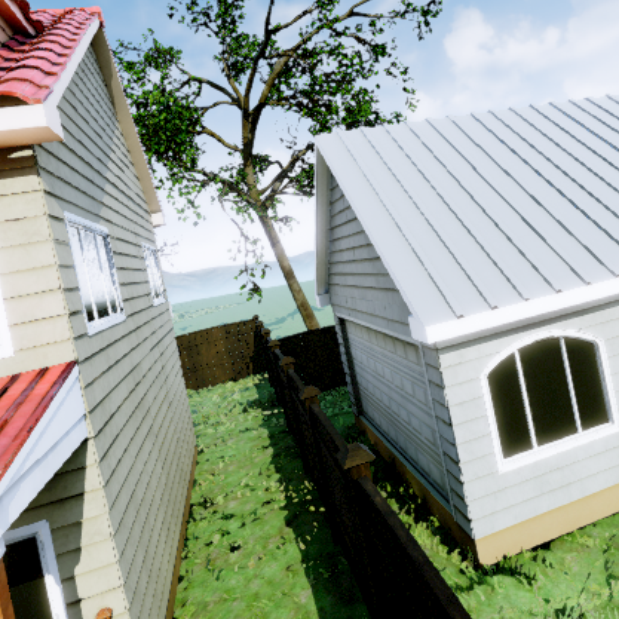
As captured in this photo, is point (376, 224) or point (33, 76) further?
point (376, 224)

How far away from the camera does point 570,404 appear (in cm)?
654

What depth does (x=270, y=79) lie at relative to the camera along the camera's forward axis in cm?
1973

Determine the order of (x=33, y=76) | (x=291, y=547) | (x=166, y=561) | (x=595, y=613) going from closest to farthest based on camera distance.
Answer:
(x=33, y=76)
(x=595, y=613)
(x=166, y=561)
(x=291, y=547)

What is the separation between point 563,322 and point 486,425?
178 cm

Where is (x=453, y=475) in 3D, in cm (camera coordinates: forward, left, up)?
(655, -196, -220)

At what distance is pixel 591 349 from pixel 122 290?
703 cm

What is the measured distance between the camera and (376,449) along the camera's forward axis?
35.6 ft

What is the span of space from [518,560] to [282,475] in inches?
211

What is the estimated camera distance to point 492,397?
6.33 metres

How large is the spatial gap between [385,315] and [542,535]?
370 centimetres

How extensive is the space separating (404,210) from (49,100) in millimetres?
4664

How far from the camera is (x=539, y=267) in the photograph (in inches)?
238

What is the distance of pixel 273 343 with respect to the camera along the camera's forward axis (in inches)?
509

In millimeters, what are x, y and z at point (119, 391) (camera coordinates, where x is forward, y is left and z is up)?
(6422, 2369, -986)

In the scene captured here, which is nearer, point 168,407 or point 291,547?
point 291,547

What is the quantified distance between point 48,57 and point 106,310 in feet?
10.3

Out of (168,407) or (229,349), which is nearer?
(168,407)

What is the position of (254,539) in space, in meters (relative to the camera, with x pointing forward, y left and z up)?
(8.58, 0.86, -3.77)

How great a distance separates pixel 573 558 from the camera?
20.5 feet

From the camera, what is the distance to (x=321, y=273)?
11.5 meters

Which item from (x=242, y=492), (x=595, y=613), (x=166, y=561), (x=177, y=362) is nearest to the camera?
(x=595, y=613)

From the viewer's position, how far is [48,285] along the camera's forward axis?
16.1 feet
